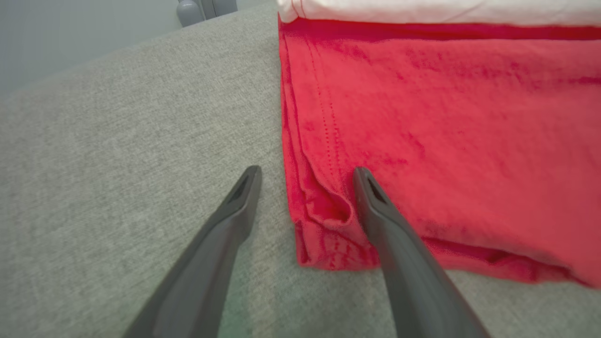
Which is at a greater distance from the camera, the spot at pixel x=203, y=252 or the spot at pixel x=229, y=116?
The spot at pixel x=229, y=116, it's more distant.
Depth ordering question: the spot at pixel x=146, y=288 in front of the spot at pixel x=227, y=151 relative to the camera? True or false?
true
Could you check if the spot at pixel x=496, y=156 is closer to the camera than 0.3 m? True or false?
true
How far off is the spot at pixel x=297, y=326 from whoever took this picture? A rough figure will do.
Depth: 0.09 m.
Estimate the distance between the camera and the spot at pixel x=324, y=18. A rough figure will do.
The depth is 0.15 m.
